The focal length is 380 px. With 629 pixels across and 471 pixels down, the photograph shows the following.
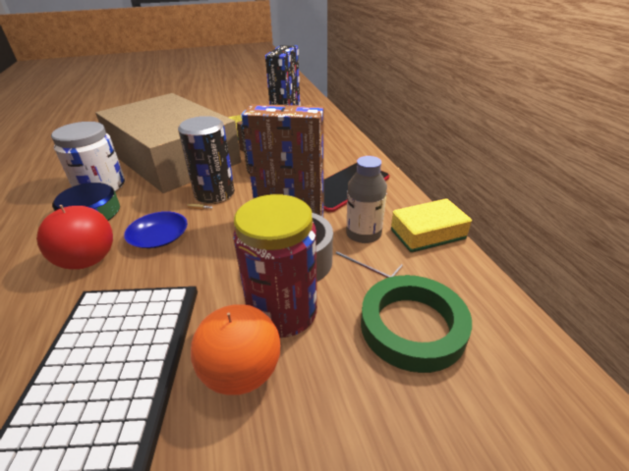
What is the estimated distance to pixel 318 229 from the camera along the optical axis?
495mm

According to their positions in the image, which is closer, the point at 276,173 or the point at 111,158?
the point at 276,173

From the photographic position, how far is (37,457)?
29.8 centimetres

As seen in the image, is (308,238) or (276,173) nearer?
(308,238)

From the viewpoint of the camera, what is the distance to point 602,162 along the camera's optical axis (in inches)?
23.54

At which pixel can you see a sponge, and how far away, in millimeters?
(429, 225), 500 millimeters

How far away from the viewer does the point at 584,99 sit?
0.608 m

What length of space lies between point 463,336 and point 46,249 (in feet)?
1.545

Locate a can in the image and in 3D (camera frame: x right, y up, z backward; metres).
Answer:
(206, 159), at (-0.157, 0.111, -0.561)

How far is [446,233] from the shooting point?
0.507 metres

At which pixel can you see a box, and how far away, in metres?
(286,152), 0.474 metres

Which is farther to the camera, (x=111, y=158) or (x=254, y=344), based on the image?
(x=111, y=158)

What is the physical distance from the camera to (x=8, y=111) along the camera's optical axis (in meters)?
0.978

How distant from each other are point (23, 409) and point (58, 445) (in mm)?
54

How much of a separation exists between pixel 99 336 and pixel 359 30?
1.337m

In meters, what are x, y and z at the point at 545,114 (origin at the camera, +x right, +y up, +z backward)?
(0.411, 0.216, -0.682)

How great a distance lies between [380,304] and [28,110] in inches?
41.63

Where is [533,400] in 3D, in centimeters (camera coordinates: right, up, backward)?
(19.5, -14.8, -34.3)

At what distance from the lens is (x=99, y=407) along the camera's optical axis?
327 millimetres

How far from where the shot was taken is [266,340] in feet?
1.073
